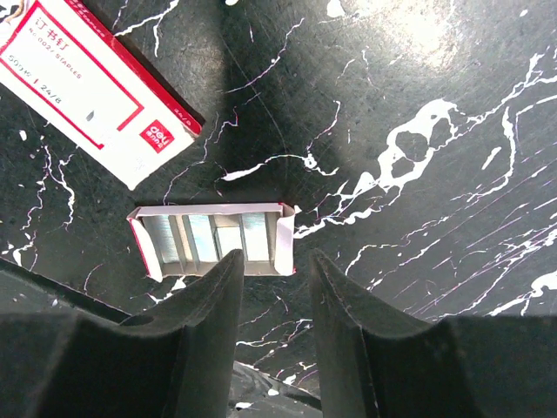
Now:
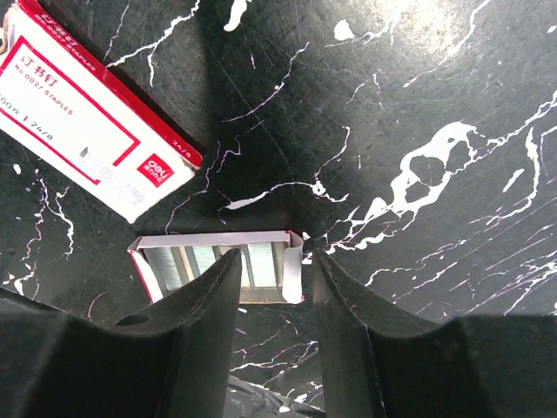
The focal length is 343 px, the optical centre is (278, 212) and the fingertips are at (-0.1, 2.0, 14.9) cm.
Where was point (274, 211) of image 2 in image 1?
[268, 183]
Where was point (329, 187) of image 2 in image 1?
[320, 160]
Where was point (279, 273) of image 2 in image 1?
[272, 245]
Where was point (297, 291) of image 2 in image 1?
[288, 263]
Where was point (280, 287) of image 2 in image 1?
[272, 261]
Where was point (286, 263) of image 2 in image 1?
[279, 234]
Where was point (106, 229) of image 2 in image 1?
[106, 198]
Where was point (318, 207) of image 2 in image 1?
[310, 180]
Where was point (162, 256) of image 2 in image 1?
[160, 226]
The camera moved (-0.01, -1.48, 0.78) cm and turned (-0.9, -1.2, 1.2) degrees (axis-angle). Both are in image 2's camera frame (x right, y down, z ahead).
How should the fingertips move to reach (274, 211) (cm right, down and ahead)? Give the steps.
In image 1: (268, 183)
Lens distortion: small
Without the rotation = (268, 183) rotated by (0.9, 1.2, -1.2) degrees = (275, 178)
Shift in y = 178 - 211 = -33 px
Pixels from centre = 178 - 212 = -34 px
Depth = (focal length * move down - pixels from centre * move ahead) / shift = (343 * (-1.48) - (-34) * 0.78) / (-33) = (-507.64 - (-26.52)) / (-33) = -481.12 / (-33) = 14.6 cm
Right of the camera = (x - centre x) * depth / focal length = (274 - 278) * 14.6 / 343 = -0.2 cm
Down from the camera = (y - centre y) * depth / focal length = (211 - 212) * 14.6 / 343 = 0.0 cm
Offset = (right, down, depth) - fingertips = (-0.2, 0.0, 14.6) - (-0.1, 2.0, 14.9) = (-0.1, -2.0, -0.3) cm
Would closing now pinch that exact spot? maybe
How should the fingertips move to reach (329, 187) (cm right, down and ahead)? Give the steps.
In image 1: (320, 160)
Lens distortion: small
Without the rotation = (320, 160) rotated by (0.9, 1.2, -1.2) degrees = (326, 153)
Shift in y = 153 - 187 = -34 px
Pixels from centre = 153 - 212 = -59 px
Depth = (focal length * move down - pixels from centre * move ahead) / shift = (343 * (-1.48) - (-59) * 0.78) / (-34) = (-507.64 - (-46.02)) / (-34) = -461.62 / (-34) = 13.6 cm
Right of the camera = (x - centre x) * depth / focal length = (329 - 278) * 13.6 / 343 = 2.0 cm
Down from the camera = (y - centre y) * depth / focal length = (187 - 212) * 13.6 / 343 = -1.0 cm
Offset = (right, down, depth) - fingertips = (2.0, -1.0, 13.6) - (-0.1, 2.0, 14.9) = (2.1, -3.0, -1.3) cm
Would closing now pinch that exact spot? no
